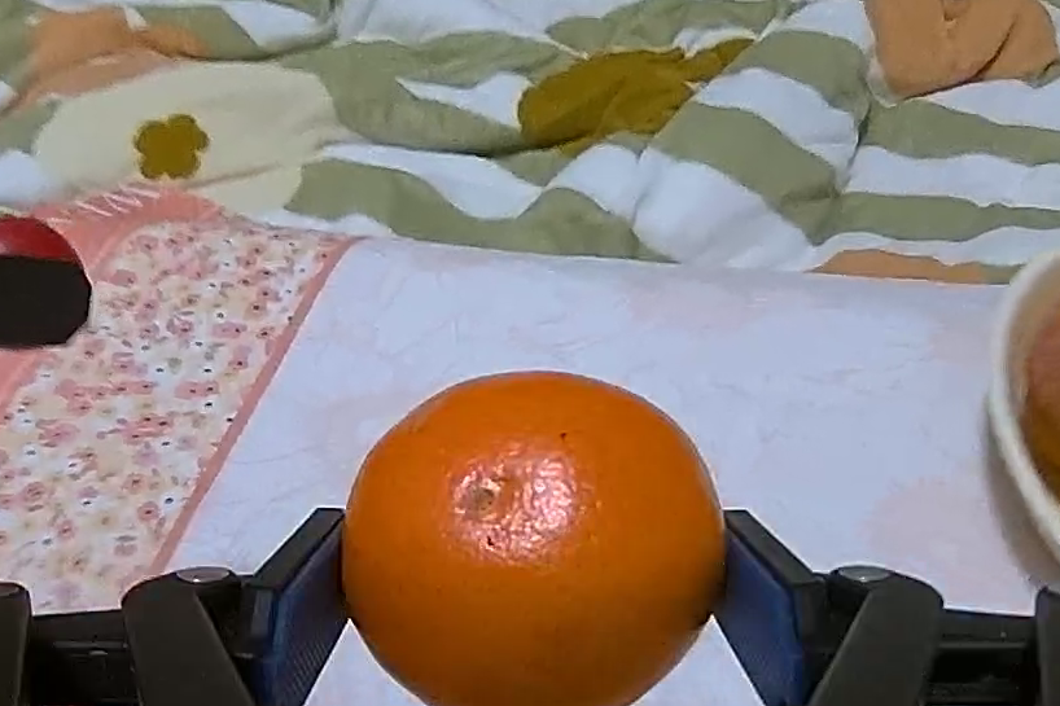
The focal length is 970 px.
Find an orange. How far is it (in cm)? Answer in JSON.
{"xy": [537, 540], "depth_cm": 11.2}
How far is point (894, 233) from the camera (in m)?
0.667
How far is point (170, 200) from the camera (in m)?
0.496
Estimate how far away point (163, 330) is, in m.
0.380
